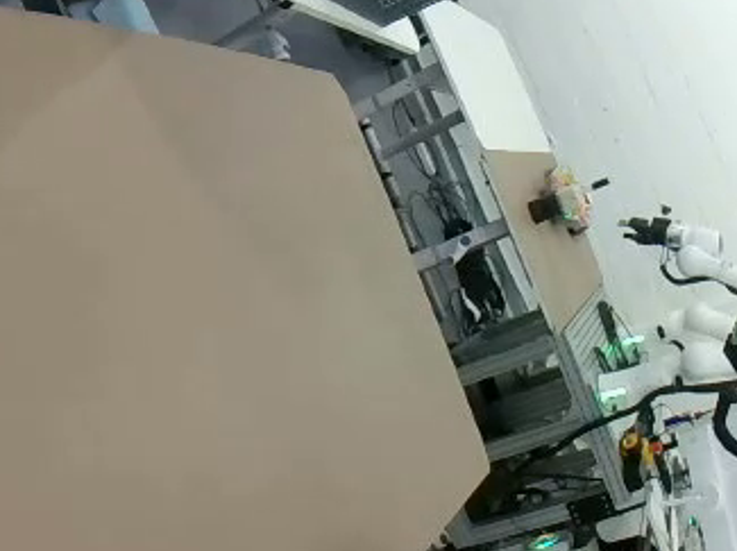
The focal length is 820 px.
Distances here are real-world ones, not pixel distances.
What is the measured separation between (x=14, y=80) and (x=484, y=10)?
4035mm

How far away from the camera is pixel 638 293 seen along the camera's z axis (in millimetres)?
3876

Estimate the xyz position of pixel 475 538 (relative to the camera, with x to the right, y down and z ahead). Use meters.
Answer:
(0.365, 0.889, 2.683)

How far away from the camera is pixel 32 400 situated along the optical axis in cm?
48.5

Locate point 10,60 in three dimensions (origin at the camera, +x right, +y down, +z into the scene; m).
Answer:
(-0.269, -0.167, 0.570)

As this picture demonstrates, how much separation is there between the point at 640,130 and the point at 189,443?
383.1 cm

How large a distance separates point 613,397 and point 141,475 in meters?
2.22

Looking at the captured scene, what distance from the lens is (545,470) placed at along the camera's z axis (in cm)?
276.2

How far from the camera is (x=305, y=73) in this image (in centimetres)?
103.9

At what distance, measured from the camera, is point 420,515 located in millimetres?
873

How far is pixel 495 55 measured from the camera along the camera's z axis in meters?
3.07

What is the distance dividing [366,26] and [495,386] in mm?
1862

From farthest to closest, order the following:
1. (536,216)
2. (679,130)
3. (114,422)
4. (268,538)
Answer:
(679,130) > (536,216) > (268,538) > (114,422)

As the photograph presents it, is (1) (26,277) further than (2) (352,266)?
No

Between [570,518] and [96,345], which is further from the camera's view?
[570,518]

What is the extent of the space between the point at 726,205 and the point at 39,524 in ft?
13.03

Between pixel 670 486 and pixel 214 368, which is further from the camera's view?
pixel 670 486

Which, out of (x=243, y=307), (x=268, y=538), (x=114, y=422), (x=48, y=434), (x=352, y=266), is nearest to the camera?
(x=48, y=434)

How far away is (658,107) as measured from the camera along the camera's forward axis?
3951 millimetres

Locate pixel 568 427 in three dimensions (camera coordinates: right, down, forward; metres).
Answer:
(0.632, 0.474, 2.521)

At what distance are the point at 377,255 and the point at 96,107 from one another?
0.45m

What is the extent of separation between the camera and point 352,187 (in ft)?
3.37

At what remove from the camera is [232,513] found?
609 millimetres
